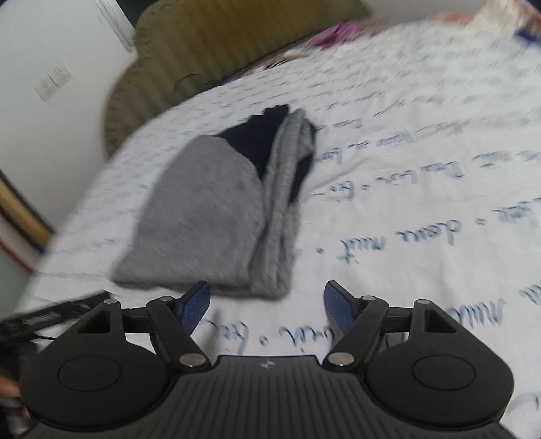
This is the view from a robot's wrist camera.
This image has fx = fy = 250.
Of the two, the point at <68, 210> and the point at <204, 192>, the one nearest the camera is the point at <204, 192>.
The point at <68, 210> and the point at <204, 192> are 98.5cm apart.
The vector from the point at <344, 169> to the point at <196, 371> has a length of 22.1cm.
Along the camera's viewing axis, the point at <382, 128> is 25.1cm out.
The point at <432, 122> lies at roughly 21.9cm from the camera.
